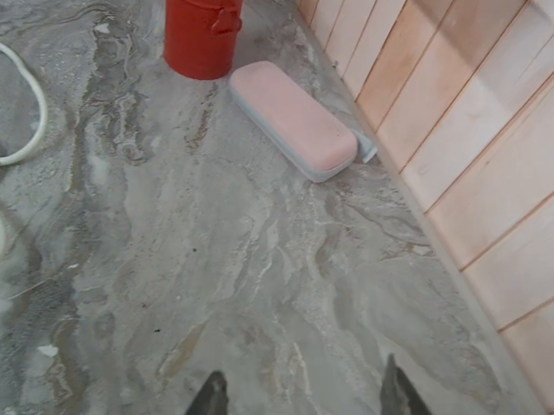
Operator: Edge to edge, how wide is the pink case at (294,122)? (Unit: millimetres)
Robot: 74 millimetres
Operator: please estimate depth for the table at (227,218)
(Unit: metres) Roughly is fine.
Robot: 0.39 metres
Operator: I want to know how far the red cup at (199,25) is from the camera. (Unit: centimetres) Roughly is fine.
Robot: 46 centimetres
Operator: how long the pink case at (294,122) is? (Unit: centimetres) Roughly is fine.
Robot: 18 centimetres
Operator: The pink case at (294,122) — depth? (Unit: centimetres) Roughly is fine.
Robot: 45 centimetres
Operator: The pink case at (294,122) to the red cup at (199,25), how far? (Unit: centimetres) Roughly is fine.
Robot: 15 centimetres
